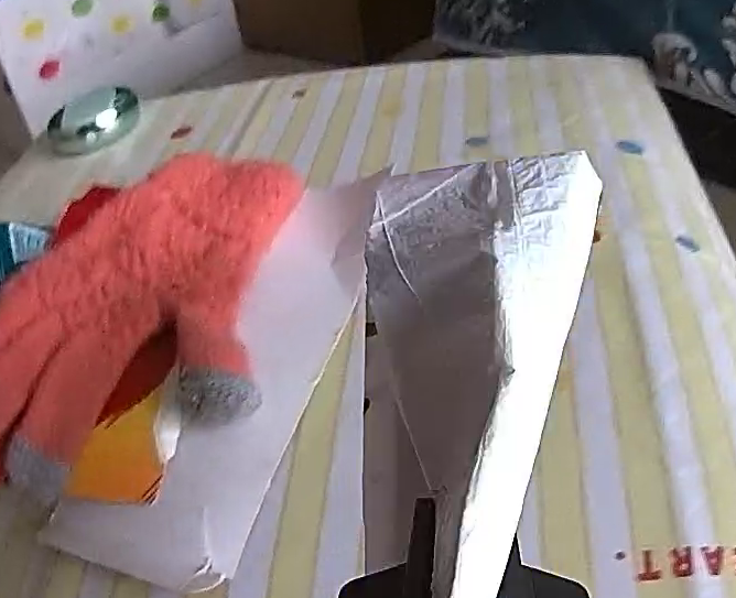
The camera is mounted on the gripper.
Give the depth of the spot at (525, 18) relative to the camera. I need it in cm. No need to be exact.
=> 55cm.
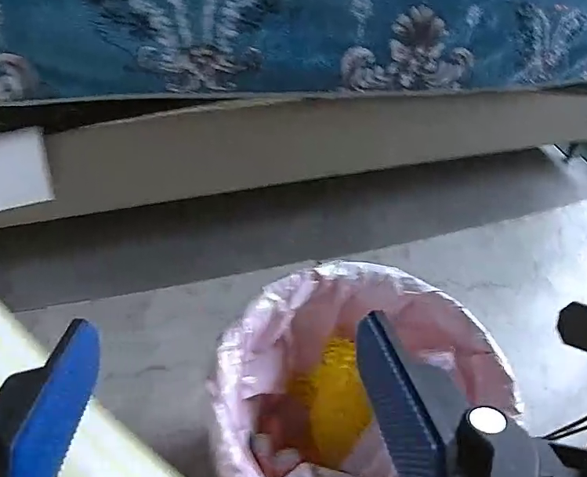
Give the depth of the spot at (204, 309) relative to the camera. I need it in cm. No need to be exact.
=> 71cm.
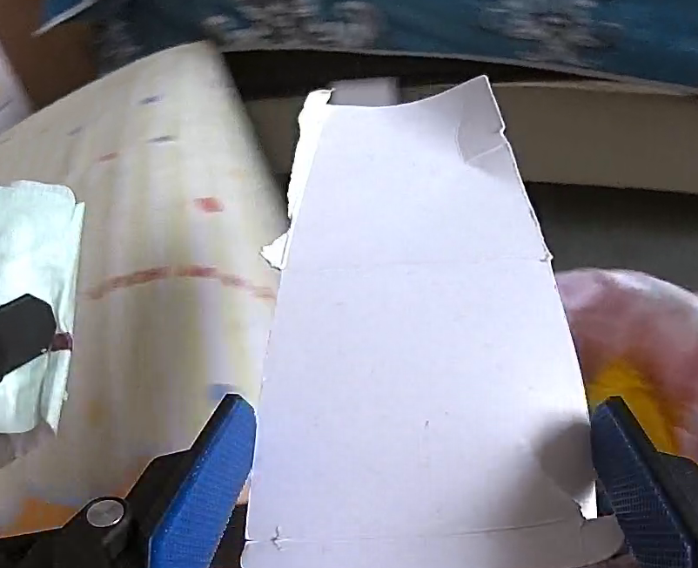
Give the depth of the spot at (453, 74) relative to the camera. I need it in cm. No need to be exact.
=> 56cm.
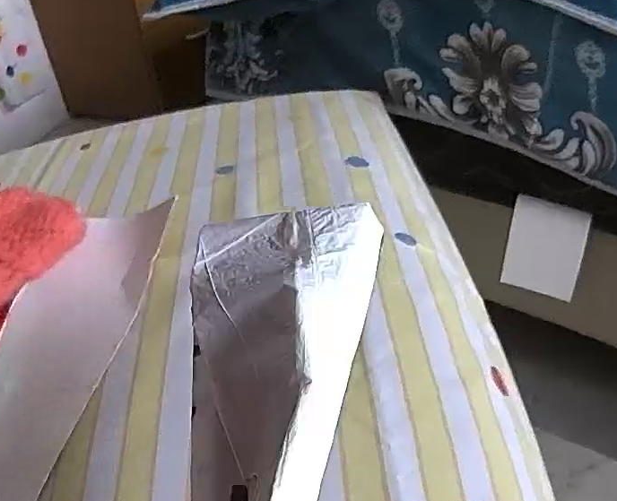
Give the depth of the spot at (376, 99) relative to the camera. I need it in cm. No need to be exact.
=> 47cm.
